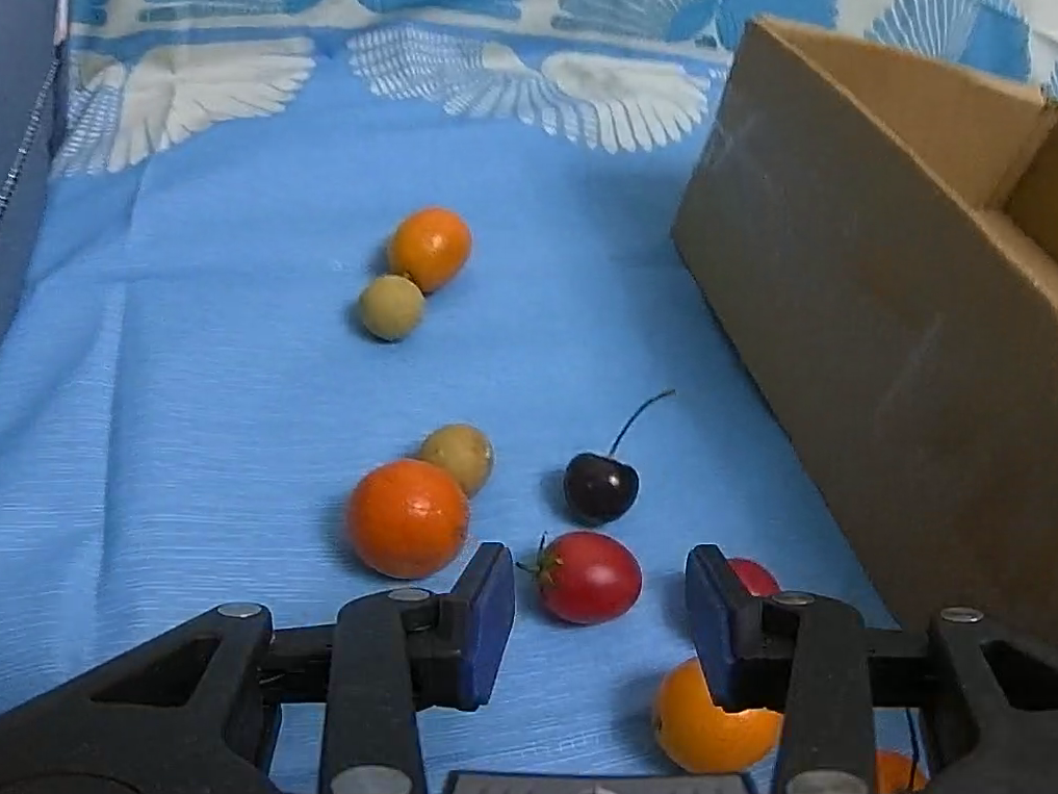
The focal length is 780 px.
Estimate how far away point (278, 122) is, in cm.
41.2
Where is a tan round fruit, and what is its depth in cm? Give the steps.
Location: (455, 447)
Opposite edges: (433, 432), (489, 475)
Span in pixels = √((489 − 433)² + (475 − 432)²) = 71 px
Actual span ≈ 2.5 cm
Distance from the camera = focal length × actual span / span in pixels = 780 × 2.5 / 71 = 27.5 cm
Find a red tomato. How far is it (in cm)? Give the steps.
Location: (587, 573)
Opposite edges: (540, 592), (636, 560)
Span in pixels = √((636 − 540)² + (592 − 560)²) = 101 px
Actual span ≈ 3.3 cm
Distance from the camera = focal length × actual span / span in pixels = 780 × 3.3 / 101 = 25.5 cm
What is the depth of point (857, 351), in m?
0.300
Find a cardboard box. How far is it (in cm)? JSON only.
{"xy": [1043, 405], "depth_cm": 22.1}
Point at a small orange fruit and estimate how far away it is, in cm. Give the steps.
Location: (408, 508)
Opposite edges: (364, 562), (450, 476)
Span in pixels = √((450 − 364)² + (562 − 476)²) = 122 px
Actual span ≈ 3.9 cm
Distance from the camera = focal length × actual span / span in pixels = 780 × 3.9 / 122 = 24.9 cm
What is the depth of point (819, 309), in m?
0.319
